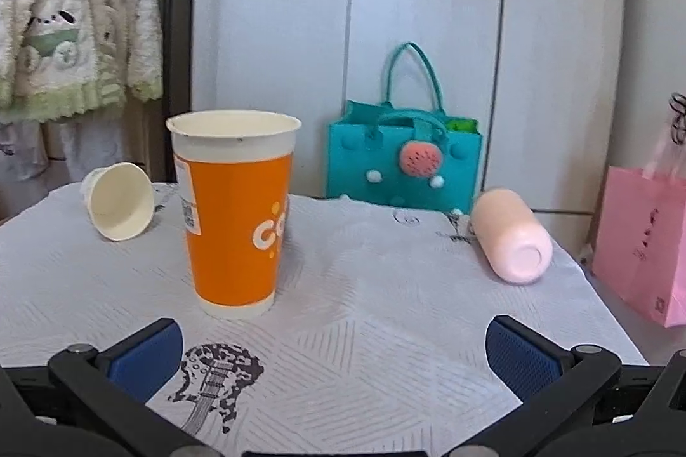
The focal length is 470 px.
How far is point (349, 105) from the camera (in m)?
0.962
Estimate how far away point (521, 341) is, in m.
0.103
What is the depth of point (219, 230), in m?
0.284
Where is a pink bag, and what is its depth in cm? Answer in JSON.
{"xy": [651, 245], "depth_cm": 75.1}
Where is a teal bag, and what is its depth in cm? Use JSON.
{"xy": [403, 160], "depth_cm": 84.0}
